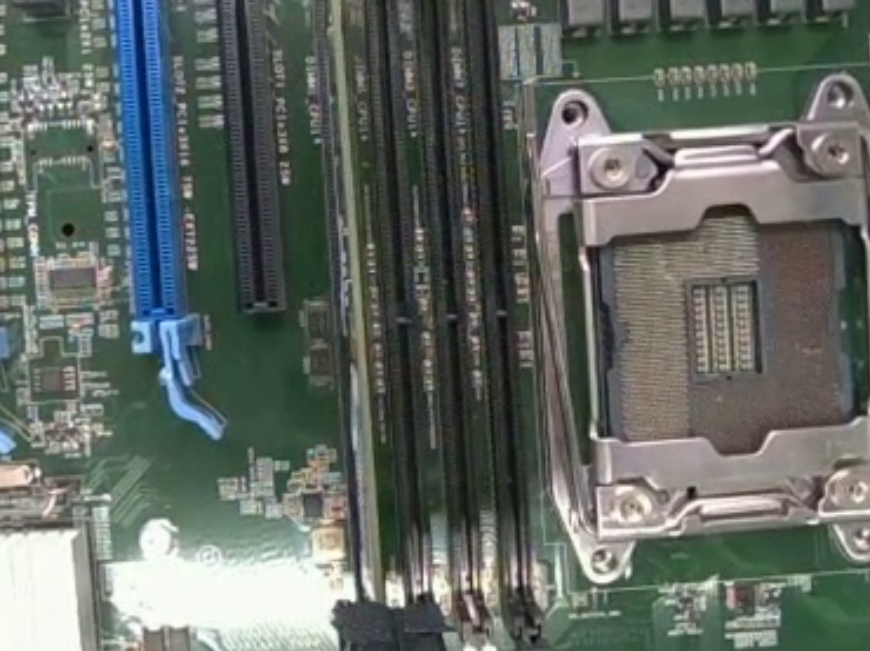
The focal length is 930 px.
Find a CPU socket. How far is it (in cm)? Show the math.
Pixel: (727, 337)
Edges: (719, 131), (748, 527)
Size in pixels = √((748 - 719)² + (527 - 131)²) = 397 px
True size ≈ 8.2 cm
Depth = focal length × true size / size in pixels = 930 × 8.2 / 397 = 19.2 cm
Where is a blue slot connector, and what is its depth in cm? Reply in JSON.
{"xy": [168, 332], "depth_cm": 18.1}
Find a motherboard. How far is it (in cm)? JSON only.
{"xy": [219, 184], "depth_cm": 19.3}
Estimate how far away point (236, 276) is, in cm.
19.3
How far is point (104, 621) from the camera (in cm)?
19.5
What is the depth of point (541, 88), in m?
0.193
